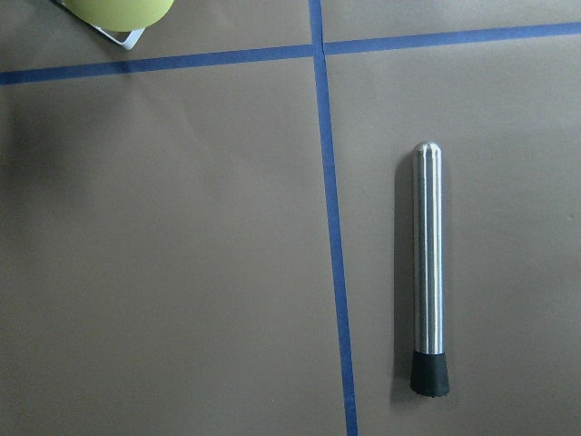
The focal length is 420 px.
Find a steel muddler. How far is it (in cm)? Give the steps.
Position in the image: (427, 273)
Edge pixels: (430, 142), (430, 396)
Apparent size = 396 - 142 = 254 px
Real size: about 20.8 cm
Distance = focal length * real size / apparent size = 420 * 20.8 / 254 = 34.4 cm
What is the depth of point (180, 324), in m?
0.36
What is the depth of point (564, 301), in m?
0.37
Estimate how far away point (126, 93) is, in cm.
34.1
